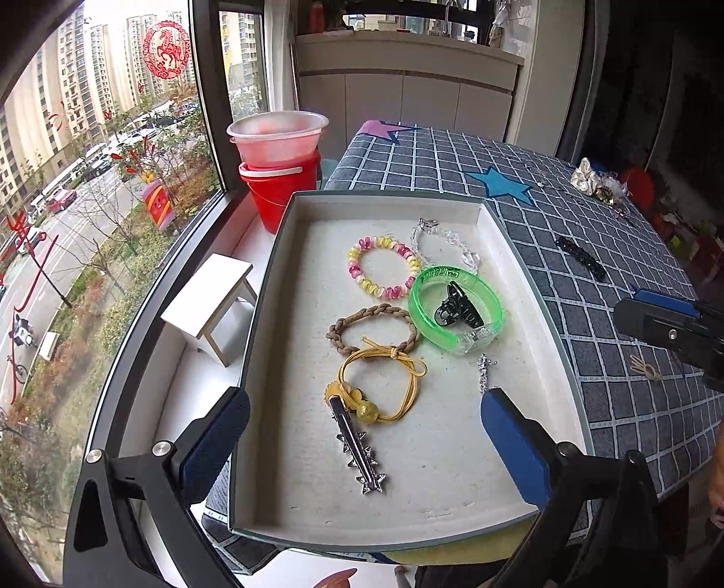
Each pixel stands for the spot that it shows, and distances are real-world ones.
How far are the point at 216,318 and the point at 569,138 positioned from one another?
176.7 cm

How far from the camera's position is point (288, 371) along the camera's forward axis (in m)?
0.181

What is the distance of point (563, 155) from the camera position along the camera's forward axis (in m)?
1.056

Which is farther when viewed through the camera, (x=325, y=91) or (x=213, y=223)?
(x=325, y=91)

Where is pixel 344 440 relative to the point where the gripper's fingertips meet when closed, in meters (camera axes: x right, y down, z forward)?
(-0.012, 0.042, 0.019)

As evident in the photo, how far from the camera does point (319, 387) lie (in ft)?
0.572

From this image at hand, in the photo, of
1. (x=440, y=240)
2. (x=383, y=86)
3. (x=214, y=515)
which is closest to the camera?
(x=214, y=515)

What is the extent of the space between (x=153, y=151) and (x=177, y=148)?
0.127 m

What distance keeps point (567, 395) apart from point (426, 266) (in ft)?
0.522

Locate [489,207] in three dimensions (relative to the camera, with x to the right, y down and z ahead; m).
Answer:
(0.131, -0.108, 0.262)

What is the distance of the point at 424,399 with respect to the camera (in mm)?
171

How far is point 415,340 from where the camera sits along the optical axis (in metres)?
0.192

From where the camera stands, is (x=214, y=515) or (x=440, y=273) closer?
(x=214, y=515)

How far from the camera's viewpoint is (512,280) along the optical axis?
224 mm

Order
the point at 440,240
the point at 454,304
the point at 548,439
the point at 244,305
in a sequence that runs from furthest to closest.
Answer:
the point at 244,305 > the point at 440,240 > the point at 454,304 > the point at 548,439

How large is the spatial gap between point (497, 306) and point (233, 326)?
0.867 meters

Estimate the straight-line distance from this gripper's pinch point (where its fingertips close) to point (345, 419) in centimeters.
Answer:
3.7

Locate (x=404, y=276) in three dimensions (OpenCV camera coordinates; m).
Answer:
(0.033, -0.028, 0.235)

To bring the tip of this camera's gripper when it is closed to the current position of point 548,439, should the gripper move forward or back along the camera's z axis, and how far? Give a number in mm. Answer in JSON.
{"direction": "back", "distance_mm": 63}

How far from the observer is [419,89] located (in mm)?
1048

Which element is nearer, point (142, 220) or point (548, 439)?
point (548, 439)

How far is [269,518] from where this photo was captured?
12.1cm

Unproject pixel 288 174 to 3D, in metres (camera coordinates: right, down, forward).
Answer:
(-0.277, -0.489, 0.901)

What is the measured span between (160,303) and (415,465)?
85.0 centimetres

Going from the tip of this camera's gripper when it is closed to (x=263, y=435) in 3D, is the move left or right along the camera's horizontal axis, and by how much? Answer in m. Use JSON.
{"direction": "left", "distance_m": 0.062}

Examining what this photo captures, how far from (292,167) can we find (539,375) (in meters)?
1.006

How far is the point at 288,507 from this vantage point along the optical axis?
0.419 ft
